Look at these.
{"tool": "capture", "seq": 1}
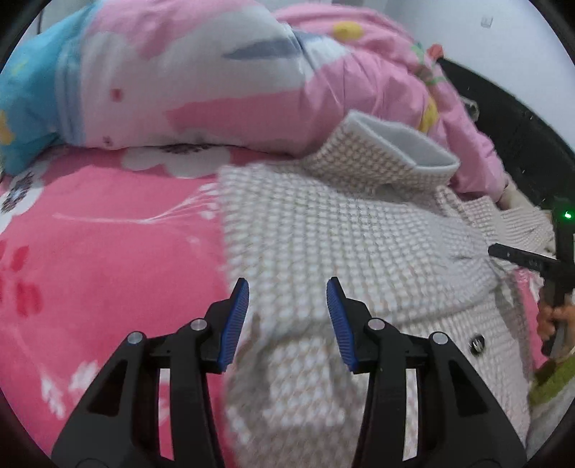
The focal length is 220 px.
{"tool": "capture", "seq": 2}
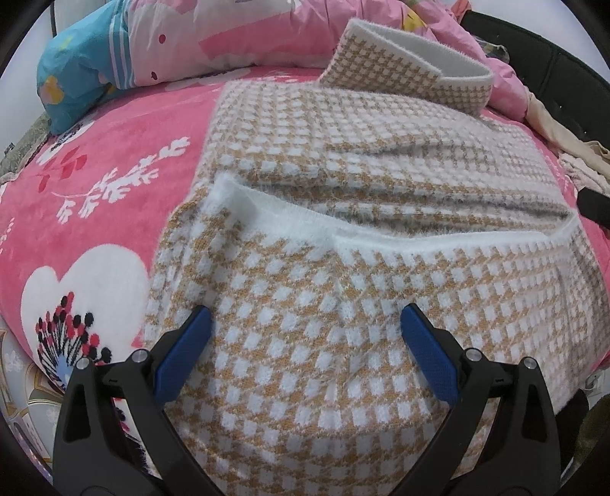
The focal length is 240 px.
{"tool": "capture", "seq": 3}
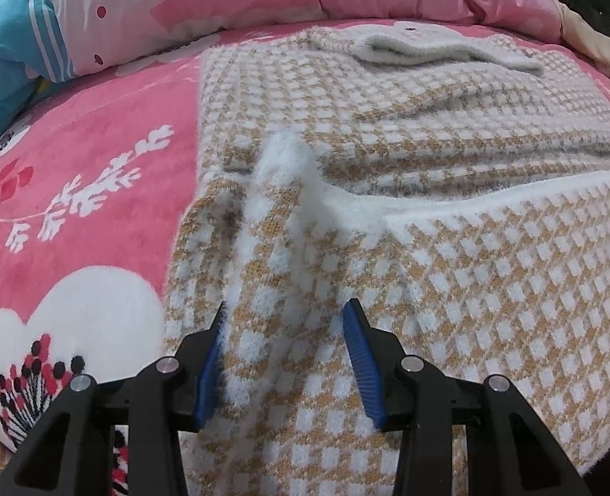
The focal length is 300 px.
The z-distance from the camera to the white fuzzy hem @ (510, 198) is 121 mm.
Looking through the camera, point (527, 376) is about 87 mm away.
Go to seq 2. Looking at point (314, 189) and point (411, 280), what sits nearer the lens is point (411, 280).
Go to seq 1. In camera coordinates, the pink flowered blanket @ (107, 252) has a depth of 165 mm.
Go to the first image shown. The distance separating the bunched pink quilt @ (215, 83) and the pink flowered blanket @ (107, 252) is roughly 210 mm.
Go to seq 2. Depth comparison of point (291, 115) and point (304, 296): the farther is point (291, 115).
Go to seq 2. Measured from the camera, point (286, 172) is 131 mm away.
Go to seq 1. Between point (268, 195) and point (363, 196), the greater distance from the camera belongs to point (363, 196).
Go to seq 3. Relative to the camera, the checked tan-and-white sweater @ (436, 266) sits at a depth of 113 mm.
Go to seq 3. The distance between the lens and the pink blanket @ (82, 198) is 184 mm.
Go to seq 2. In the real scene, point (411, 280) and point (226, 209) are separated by 100 mm, point to point.
